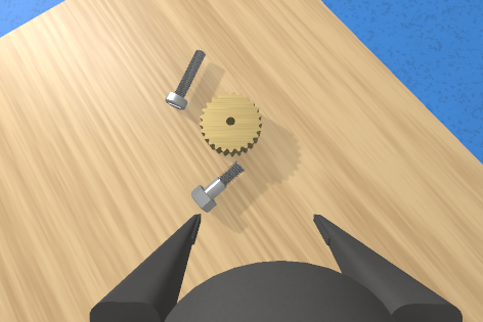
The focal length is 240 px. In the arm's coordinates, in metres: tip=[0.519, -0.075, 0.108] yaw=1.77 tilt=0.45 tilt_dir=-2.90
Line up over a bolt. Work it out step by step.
Bolt: at (215, 188)
Spot straight below the gripper: (253, 211)
Gap right in the picture ≈ -0.030 m
Gap up in the picture ≈ 0.017 m
Picture right, in the arm's axes = (cos(yaw), sin(yaw)) = (cos(1.77), sin(1.77)) = (-0.198, 0.980)
Picture up, in the arm's axes = (-sin(yaw), cos(yaw)) = (-0.980, -0.198)
Move = gap right × picture right + gap up × picture up = -0.030 × (-0.198, 0.980) + 0.017 × (-0.980, -0.198) = (-0.011, -0.033) m
Target = tip + move = (0.519, -0.075) + (-0.011, -0.033) = (0.508, -0.108) m
Distance to move = √((-0.011)² + (-0.033)²) = 0.035 m
Already lined up (within 0.02 m)? 0.035 ≥ 0.02, so no
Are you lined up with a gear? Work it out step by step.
Gear: at (234, 133)
Spot straight below the gripper: (253, 211)
Gap right in the picture ≈ -0.015 m
Gap up in the picture ≈ 0.061 m
Picture right, in the arm's axes = (cos(yaw), sin(yaw)) = (cos(1.77), sin(1.77)) = (-0.198, 0.980)
Picture up, in the arm's axes = (-sin(yaw), cos(yaw)) = (-0.980, -0.198)
Move = gap right × picture right + gap up × picture up = -0.015 × (-0.198, 0.980) + 0.061 × (-0.980, -0.198) = (-0.057, -0.027) m
Target = tip + move = (0.519, -0.075) + (-0.057, -0.027) = (0.462, -0.102) m
Distance to move = √((-0.057)² + (-0.027)²) = 0.063 m
Lined up (within 0.02 m)? 0.063 ≥ 0.02, so no
